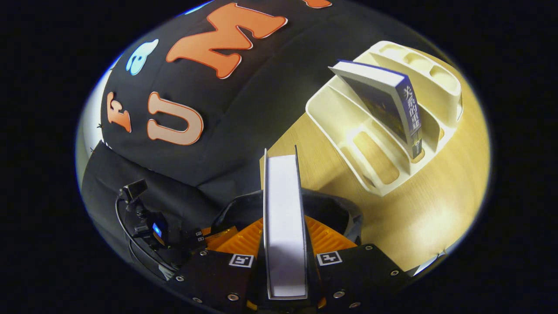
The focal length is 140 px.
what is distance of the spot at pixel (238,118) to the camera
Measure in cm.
Somewhere near 56.5 cm.
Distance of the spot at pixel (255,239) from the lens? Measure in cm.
Roughly 9.9 cm.
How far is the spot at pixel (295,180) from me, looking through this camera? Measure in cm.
Around 13.6 cm.
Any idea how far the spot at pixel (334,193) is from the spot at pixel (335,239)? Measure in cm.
Roughly 32.0 cm.
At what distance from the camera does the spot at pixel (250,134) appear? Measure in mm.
658 mm, roughly.
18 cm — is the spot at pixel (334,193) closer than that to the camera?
no
